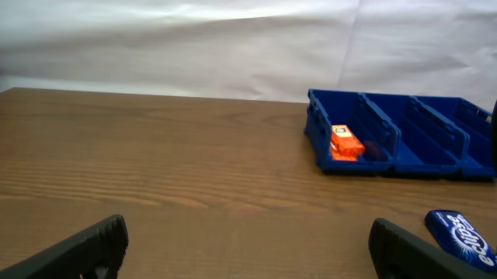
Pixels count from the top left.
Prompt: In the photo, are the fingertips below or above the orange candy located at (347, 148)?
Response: The fingertips appear below the orange candy located at (347, 148) in the photo.

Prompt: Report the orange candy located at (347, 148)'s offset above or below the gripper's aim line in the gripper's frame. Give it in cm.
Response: You'd move 10.7 cm down.

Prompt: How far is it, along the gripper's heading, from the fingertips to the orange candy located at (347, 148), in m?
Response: The orange candy located at (347, 148): 0.274 m.

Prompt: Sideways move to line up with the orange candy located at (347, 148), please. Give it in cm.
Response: Best guess: 14.1 cm right.

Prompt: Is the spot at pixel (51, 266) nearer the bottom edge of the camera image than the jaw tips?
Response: Yes.

